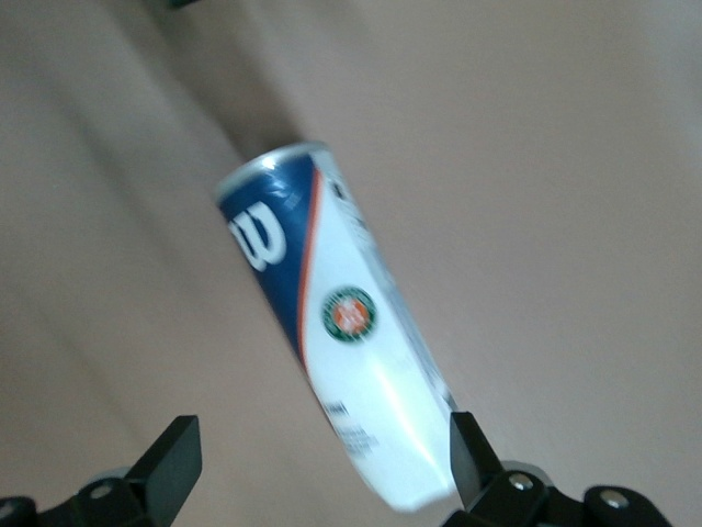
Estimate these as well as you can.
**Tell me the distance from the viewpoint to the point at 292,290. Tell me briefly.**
I'd say 8.7 inches.

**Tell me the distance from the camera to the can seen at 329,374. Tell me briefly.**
Its depth is about 8.8 inches.

